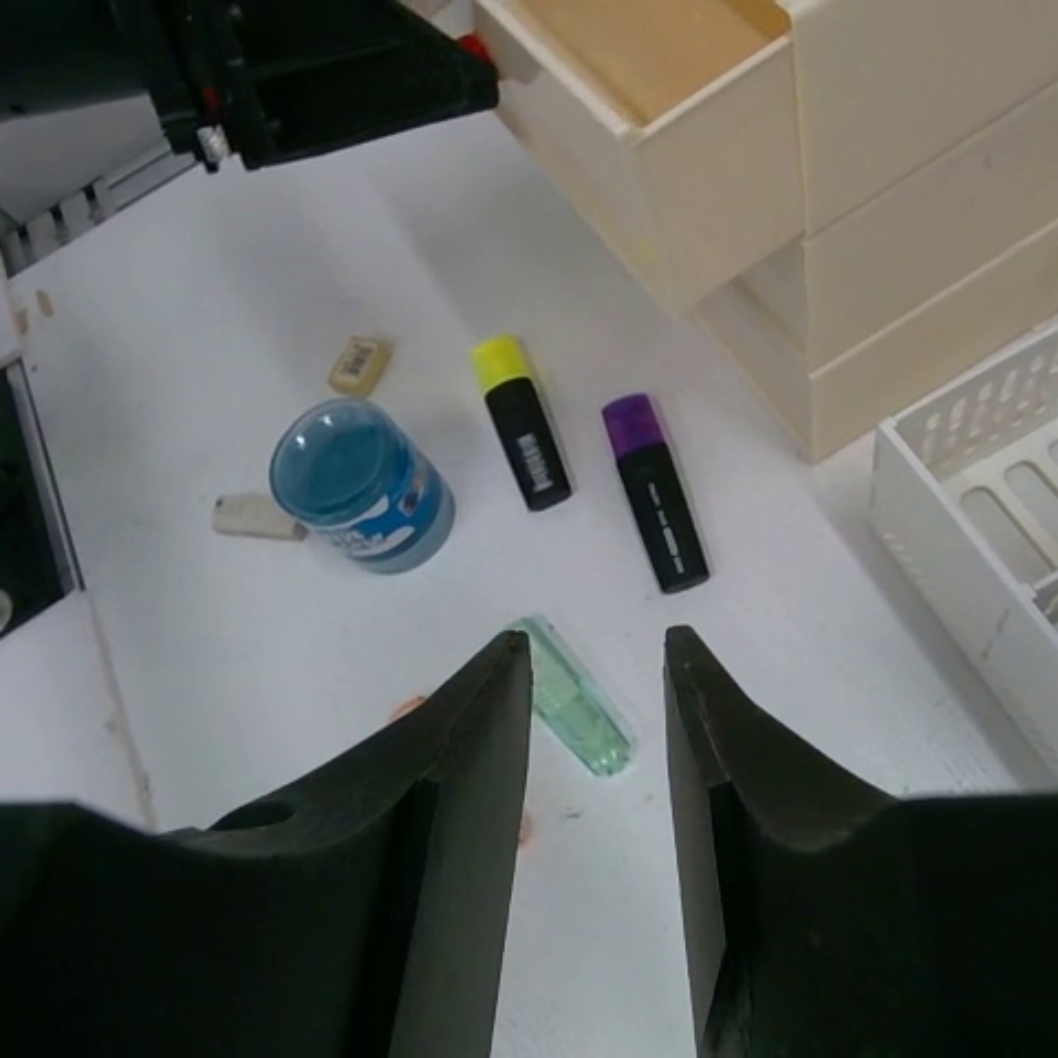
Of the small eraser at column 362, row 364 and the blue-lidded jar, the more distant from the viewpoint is the small eraser.
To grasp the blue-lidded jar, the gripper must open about 6 cm.
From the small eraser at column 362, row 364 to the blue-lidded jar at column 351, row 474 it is 13 cm.
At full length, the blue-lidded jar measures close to 9 cm.
